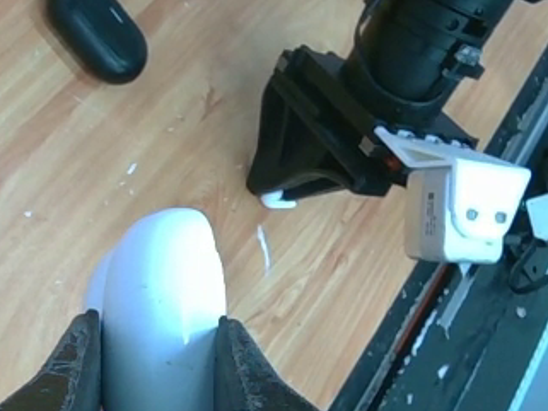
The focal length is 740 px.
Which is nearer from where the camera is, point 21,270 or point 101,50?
point 21,270

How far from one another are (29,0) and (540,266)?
0.480m

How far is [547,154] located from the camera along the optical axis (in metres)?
0.695

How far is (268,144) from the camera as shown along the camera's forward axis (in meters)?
0.456

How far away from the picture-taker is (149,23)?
1.466 feet

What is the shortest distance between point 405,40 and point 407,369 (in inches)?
10.83

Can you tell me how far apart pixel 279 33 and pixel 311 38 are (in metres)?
0.030

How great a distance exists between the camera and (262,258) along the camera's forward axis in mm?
481

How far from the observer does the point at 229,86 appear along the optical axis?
48.1 centimetres

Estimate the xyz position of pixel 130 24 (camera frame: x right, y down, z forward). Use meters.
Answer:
(-0.081, -0.101, 0.411)

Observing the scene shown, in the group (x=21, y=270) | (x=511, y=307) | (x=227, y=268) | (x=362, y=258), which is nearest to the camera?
(x=21, y=270)

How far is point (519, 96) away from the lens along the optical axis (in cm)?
70.2

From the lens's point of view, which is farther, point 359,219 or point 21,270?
point 359,219

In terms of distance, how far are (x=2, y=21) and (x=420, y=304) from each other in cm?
36.6

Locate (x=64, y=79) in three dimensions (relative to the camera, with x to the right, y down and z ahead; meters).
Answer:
(-0.117, -0.071, 0.404)

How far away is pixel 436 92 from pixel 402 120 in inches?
0.84

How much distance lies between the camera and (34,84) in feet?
1.286

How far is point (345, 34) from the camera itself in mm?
560

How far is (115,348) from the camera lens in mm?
132

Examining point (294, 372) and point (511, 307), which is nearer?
point (294, 372)

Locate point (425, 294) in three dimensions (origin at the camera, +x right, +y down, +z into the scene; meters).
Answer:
(0.114, 0.069, 0.585)

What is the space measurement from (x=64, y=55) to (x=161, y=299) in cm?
30.8

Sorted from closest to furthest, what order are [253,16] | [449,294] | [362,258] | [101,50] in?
1. [101,50]
2. [253,16]
3. [362,258]
4. [449,294]
